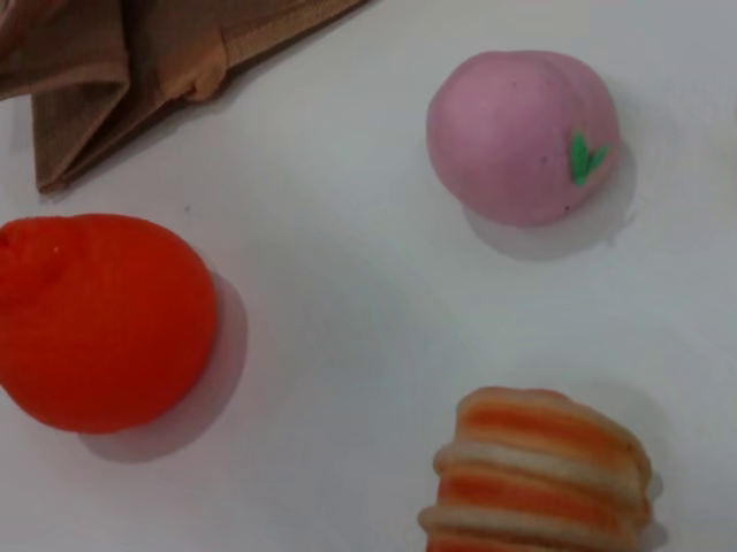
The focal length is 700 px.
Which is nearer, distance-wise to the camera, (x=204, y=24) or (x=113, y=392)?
(x=113, y=392)

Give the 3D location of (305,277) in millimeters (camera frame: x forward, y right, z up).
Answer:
(275, -28, 0)

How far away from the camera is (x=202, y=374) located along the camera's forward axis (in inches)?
10.88

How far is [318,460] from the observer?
0.250 m

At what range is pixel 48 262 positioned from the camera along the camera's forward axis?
22.6 centimetres

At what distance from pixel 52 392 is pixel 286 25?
0.595 feet

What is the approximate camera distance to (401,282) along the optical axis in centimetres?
26.0

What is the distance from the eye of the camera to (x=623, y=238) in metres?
0.236

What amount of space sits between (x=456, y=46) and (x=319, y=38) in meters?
0.064

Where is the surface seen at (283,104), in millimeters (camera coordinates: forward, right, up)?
(305, -40, 76)

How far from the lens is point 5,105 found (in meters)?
0.374

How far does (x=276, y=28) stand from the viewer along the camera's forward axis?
0.312 meters

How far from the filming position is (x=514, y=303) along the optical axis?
0.242m

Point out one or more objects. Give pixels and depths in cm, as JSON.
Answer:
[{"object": "round orange-red fruit", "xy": [99, 321], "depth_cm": 22.9}, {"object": "pink ball", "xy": [518, 131], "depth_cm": 20.5}]

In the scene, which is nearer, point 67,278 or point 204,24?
point 67,278

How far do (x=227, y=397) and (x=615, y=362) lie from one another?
5.64 inches

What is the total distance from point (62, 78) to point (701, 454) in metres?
0.297
